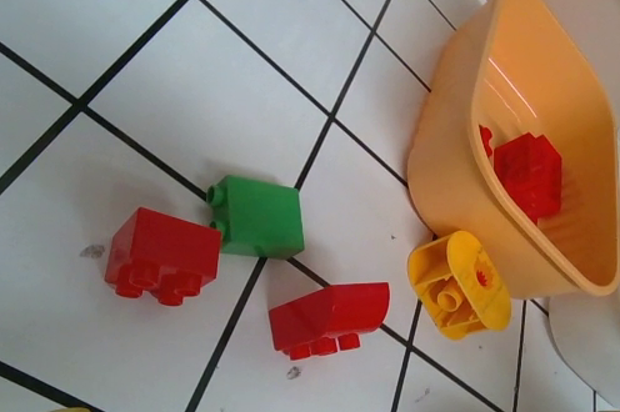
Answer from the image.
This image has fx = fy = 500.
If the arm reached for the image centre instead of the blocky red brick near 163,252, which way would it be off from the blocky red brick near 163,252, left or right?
right

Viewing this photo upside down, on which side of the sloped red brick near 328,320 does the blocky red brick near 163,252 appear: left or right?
right

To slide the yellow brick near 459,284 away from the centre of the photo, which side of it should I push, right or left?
left

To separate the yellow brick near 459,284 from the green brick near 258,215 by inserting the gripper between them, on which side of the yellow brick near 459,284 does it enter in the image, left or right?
left

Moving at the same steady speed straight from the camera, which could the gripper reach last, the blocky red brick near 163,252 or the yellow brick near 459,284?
the yellow brick

